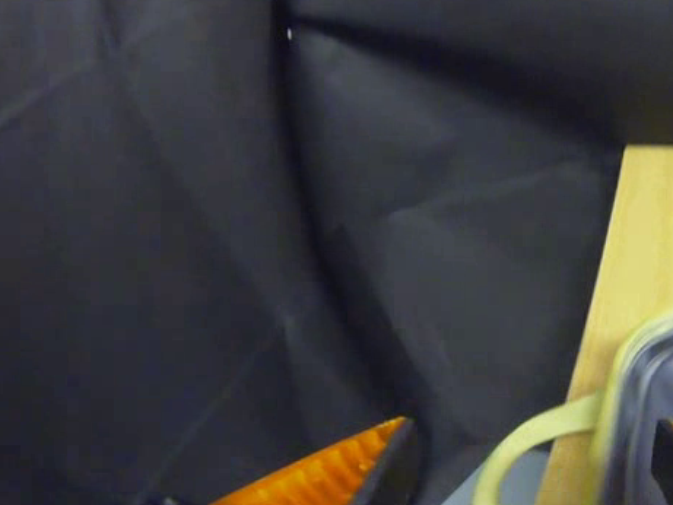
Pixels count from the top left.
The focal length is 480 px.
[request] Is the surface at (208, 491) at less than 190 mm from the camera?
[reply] No.
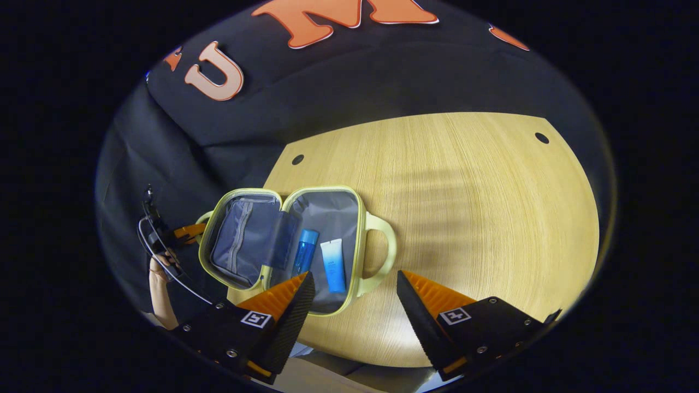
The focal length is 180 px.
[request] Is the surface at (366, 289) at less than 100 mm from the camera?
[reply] No.
